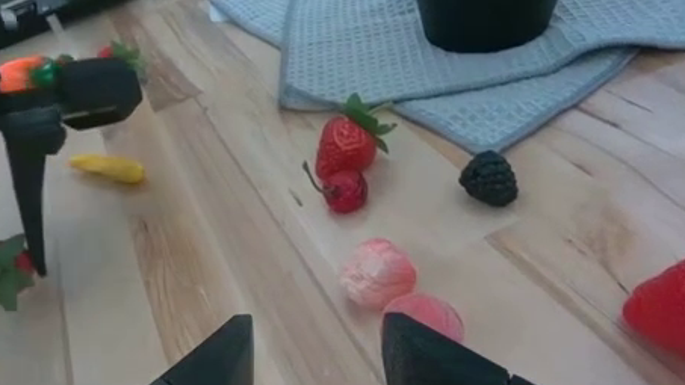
When you look at this picture and think about how far things are from the camera, which would you say is nearer, the banana or the dark berry?
Answer:
The nearer one is the dark berry.
Can the hand, opened 1 centimeter, get around the dark berry?
Answer:
no
What's the distance from my viewpoint to the strawberry (centimetres)?
Answer:
It's about 25.9 centimeters away.
